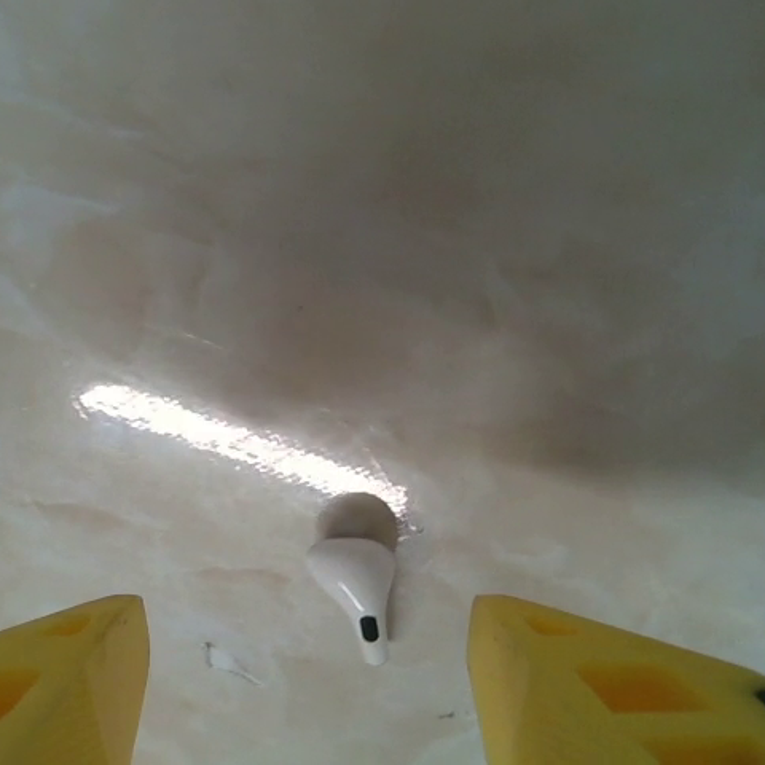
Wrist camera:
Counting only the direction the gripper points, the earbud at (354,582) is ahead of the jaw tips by 1.9 cm.
